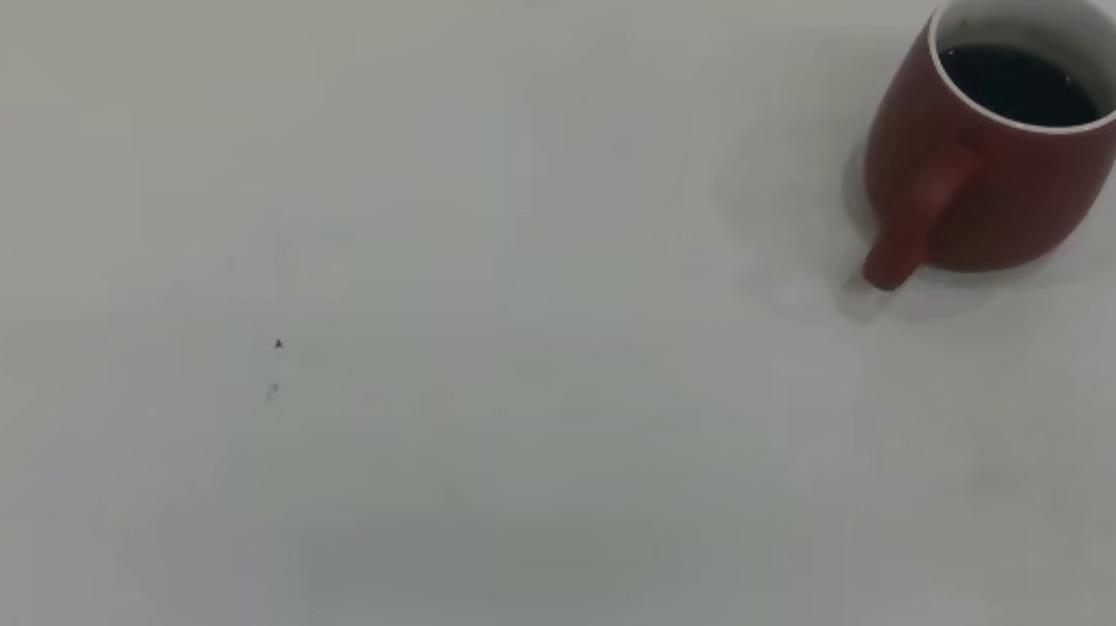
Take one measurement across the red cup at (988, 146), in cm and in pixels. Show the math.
Physical size ≈ 9.1 cm
Edges: (886, 96), (1096, 200)
Size in pixels = √((1096 − 886)² + (200 − 96)²) = 234 px
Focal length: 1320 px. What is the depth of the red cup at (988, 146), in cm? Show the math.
Distance = focal length × physical size ÷ size in pixels = 1320 × 9.1 ÷ 234 = 51.3 cm
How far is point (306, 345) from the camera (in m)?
0.554
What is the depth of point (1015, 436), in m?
0.534
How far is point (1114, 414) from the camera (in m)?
0.538
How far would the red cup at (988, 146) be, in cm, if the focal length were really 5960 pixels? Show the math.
Distance = focal length × physical size ÷ size in pixels = 5960 × 9.1 ÷ 234 = 231.8 cm
